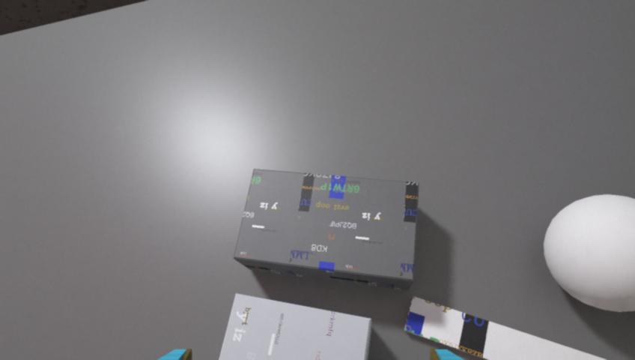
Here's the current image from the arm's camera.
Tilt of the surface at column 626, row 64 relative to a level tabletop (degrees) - 0°
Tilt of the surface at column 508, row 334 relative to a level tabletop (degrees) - 0°
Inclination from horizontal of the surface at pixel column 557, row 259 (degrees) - 79°
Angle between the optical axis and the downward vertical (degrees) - 25°
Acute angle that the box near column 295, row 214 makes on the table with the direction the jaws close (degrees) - 9°
